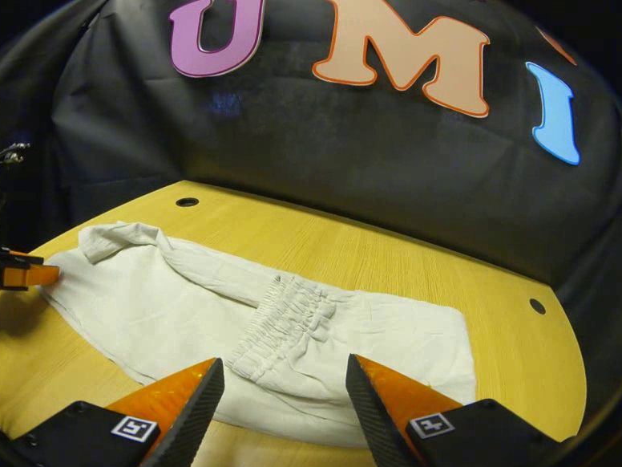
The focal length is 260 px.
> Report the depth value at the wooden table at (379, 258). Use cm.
About 48.9 centimetres.
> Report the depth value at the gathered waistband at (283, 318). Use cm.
About 23.6 centimetres.
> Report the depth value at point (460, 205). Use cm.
About 49.5 centimetres.
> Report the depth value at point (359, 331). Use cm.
About 27.5 centimetres.
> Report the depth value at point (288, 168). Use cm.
About 58.0 centimetres.
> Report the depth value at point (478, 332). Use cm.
About 32.1 centimetres.
